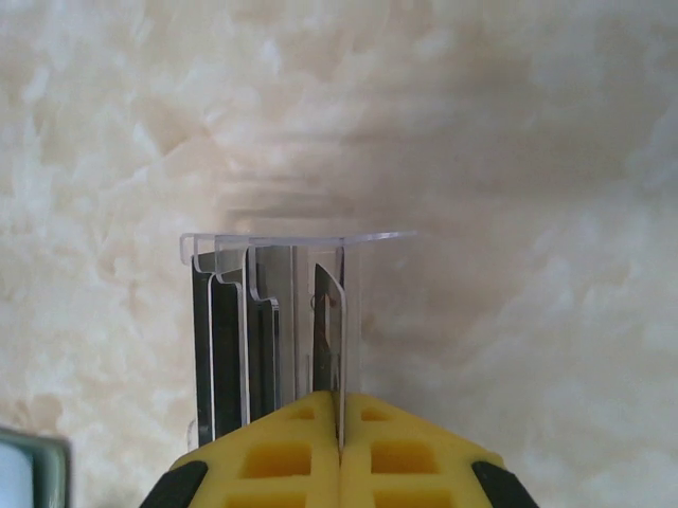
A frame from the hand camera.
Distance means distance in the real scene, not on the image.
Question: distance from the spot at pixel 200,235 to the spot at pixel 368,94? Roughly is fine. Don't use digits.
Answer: one hundred nine millimetres

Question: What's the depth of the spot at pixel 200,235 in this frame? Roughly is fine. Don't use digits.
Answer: two hundred sixteen millimetres

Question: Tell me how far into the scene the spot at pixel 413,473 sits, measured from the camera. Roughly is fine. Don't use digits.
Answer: seventy millimetres

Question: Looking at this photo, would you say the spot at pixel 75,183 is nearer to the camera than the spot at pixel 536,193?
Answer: no

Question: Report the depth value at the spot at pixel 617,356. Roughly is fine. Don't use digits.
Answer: one hundred sixty-seven millimetres

